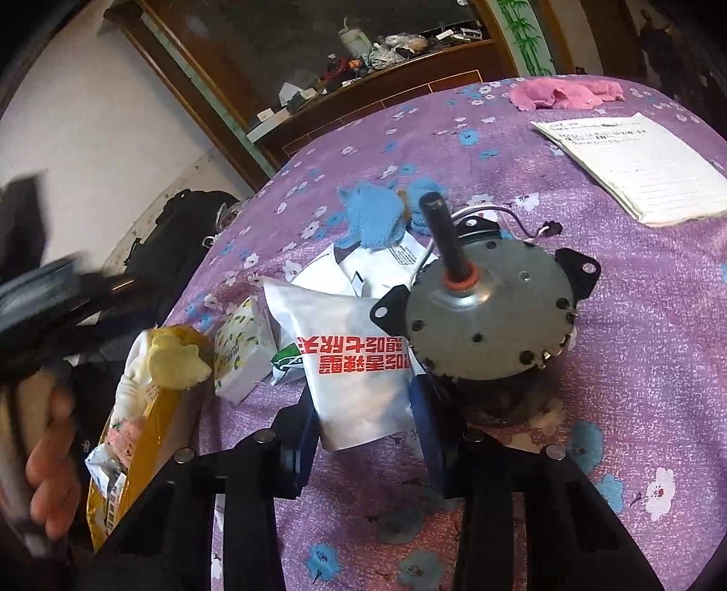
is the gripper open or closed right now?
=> it looks open, with its two black fingers spread apart.
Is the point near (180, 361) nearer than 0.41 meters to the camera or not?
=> yep
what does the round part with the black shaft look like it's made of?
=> it looks like it's mostly made of metal.
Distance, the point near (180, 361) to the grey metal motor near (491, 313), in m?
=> 0.224 meters
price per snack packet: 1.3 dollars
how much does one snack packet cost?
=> one snack packet costs 1.3 dollars.
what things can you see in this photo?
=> there's a white packet with red writing, a round metal motor-like part, a pink cloth, a blue fuzzy item, some paper with writing and a yellow bag of stuff on or near a flowery purple cloth.
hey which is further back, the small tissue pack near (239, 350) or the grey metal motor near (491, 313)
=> the small tissue pack
